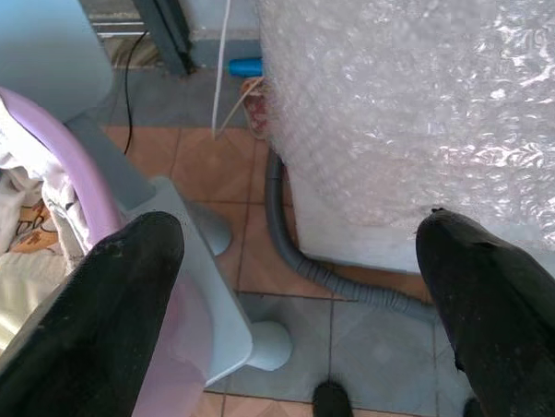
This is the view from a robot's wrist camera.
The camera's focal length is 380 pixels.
Estimate how far from the lens the spot at pixel (x=296, y=300) is.
=> 28.9 inches
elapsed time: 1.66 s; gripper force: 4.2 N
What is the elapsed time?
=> The elapsed time is 1.66 s.
Find the depth of the spot at pixel (x=330, y=263).
=> 28.4 inches
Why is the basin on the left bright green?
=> The basin on the left is not green; it is light purple.
So how far away from us is the spot at pixel (x=24, y=240) in this picture?
=> 8.7 inches
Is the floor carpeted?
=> No, the floor is tiled.
How much distance separates the camera from the grey drain hose seen at (x=278, y=226)?
=> 30.2 inches
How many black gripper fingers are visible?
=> Two
